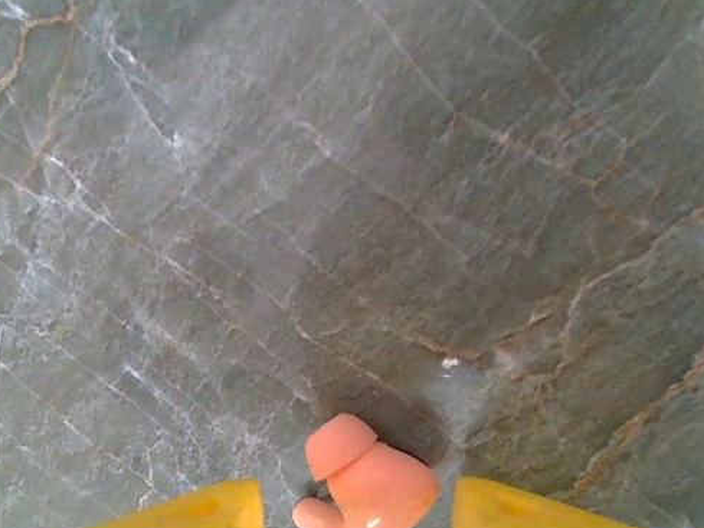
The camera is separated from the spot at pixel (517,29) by 6.7 cm.
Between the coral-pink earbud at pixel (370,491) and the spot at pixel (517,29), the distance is 7.0 cm.
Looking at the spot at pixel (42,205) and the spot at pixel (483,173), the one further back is the spot at pixel (42,205).
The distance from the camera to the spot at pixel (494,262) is 7.8 cm.
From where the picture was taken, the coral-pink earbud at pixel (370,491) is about 8.9 cm away.
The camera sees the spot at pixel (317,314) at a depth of 9.0 cm.
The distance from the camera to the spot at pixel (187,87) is 8.3 cm.
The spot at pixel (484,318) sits 8.2 cm from the camera.
